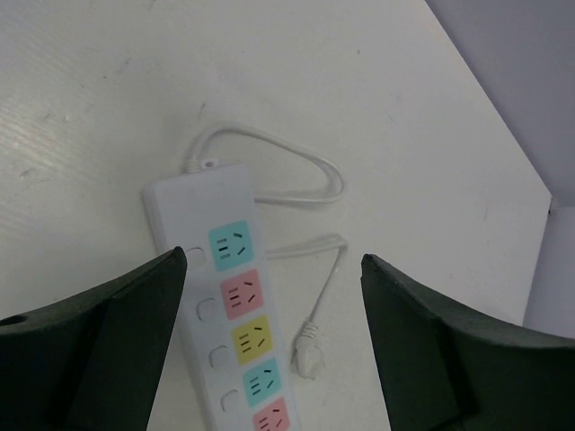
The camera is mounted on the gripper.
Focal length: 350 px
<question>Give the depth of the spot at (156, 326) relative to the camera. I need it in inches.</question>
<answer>roughly 4.7 inches</answer>
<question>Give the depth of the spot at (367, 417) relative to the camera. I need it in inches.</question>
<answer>roughly 17.2 inches</answer>
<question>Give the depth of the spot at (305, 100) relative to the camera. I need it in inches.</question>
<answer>roughly 14.0 inches</answer>
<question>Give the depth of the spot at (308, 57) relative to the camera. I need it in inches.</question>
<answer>roughly 14.0 inches</answer>
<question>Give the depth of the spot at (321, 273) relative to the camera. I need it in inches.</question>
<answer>roughly 14.9 inches</answer>
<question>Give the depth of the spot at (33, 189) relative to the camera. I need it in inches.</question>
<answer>roughly 9.1 inches</answer>
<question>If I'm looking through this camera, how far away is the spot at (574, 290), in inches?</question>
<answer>roughly 28.0 inches</answer>
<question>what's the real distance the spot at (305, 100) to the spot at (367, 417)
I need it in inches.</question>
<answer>roughly 15.2 inches</answer>
